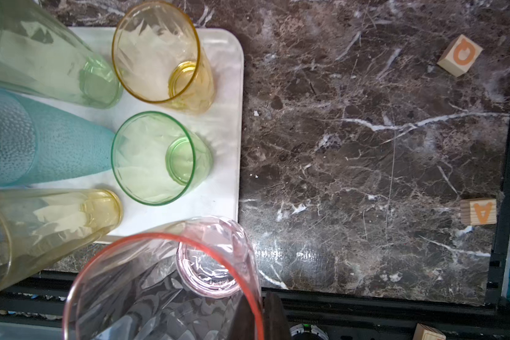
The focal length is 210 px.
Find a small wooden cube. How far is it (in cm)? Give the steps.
Position in the image: (460, 55)
Opposite edges: (447, 47), (472, 64)
Apparent size = √((472 − 447)² + (64 − 47)²) = 30 px
Real size ≈ 3.4 cm
Depth = focal length × real size / apparent size = 210 × 3.4 / 30 = 23.8 cm
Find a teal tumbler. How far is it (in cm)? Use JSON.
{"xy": [30, 143], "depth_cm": 17.5}
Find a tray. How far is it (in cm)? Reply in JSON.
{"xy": [213, 198], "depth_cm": 28.7}
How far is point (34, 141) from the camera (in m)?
0.176
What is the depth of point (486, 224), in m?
0.269
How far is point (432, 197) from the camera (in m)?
0.270
